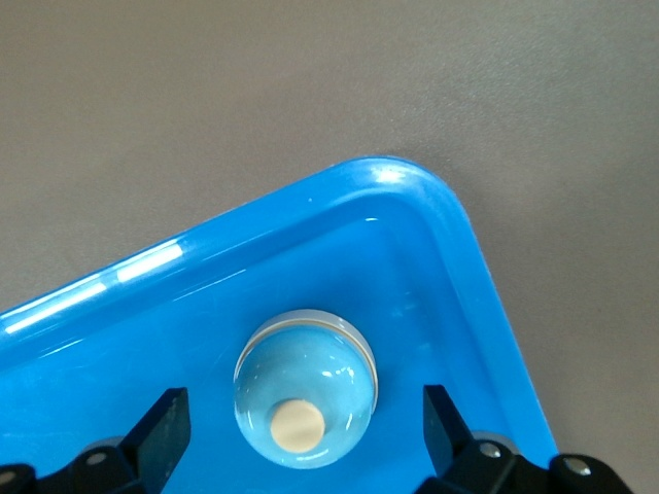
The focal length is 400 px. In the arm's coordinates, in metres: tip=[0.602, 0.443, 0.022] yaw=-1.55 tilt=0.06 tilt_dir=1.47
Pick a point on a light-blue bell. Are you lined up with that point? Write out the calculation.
Light-blue bell: at (306, 386)
Where the gripper would land: (305, 393)
Offset right in the picture ≈ 0.002 m
Offset up in the picture ≈ 0.011 m
Picture right, in the arm's axes = (cos(yaw), sin(yaw)) = (cos(-1.55), sin(-1.55)) = (0.021, -1.000)
Picture up, in the arm's axes = (-sin(yaw), cos(yaw)) = (1.000, 0.021)
Move = offset right × picture right + offset up × picture up = 0.002 × (0.021, -1.000) + 0.011 × (1.000, 0.021) = (0.011, -0.002) m
Target = tip + move = (0.602, 0.443) + (0.011, -0.002) = (0.613, 0.441) m
Length of the move = √(0.011² + (-0.002)²) = 0.011 m
Lined up (within 0.02 m)? 0.011 < 0.02, so yes
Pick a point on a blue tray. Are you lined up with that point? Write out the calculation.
Blue tray: at (310, 206)
Where the gripper would land: (305, 393)
Offset right in the picture ≈ 0.005 m
Offset up in the picture ≈ 0.077 m
Picture right, in the arm's axes = (cos(yaw), sin(yaw)) = (cos(-1.55), sin(-1.55)) = (0.021, -1.000)
Picture up, in the arm's axes = (-sin(yaw), cos(yaw)) = (1.000, 0.021)
Move = offset right × picture right + offset up × picture up = 0.005 × (0.021, -1.000) + 0.077 × (1.000, 0.021) = (0.077, -0.003) m
Target = tip + move = (0.602, 0.443) + (0.077, -0.003) = (0.679, 0.440) m
Length of the move = √(0.077² + (-0.003)²) = 0.077 m
Lined up (within 0.02 m)? 0.077 ≥ 0.02, so no
